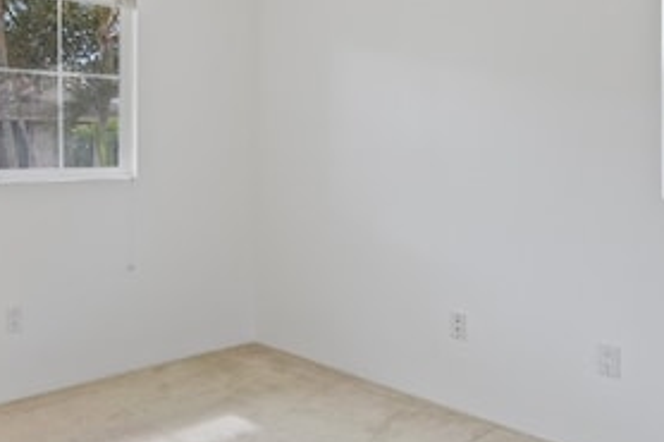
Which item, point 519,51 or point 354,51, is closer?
point 519,51

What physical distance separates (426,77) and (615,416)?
1.56m

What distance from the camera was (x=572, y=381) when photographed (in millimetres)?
3139

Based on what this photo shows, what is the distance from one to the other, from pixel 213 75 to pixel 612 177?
208cm

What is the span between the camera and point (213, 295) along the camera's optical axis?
163 inches

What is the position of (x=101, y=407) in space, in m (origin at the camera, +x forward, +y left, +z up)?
(3.22, 1.03, -0.83)

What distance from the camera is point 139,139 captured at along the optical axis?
12.0ft

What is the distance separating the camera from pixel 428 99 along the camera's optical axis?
347 centimetres

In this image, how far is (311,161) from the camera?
3.99 m

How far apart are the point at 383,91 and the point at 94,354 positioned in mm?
1929

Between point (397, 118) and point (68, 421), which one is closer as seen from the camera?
point (68, 421)

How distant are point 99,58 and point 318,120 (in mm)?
1212

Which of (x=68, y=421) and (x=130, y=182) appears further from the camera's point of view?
(x=130, y=182)

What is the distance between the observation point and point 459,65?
3.35 meters

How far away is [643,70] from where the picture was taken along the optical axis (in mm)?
2848

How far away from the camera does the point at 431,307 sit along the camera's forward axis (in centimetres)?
355

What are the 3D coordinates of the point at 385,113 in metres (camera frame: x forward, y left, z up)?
(3.64, -0.25, 0.54)

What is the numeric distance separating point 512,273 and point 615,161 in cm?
63

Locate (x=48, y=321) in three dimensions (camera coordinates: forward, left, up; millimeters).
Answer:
(3339, 1341, -476)

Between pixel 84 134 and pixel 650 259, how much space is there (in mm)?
2503

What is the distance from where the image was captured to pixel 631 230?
2.94 metres
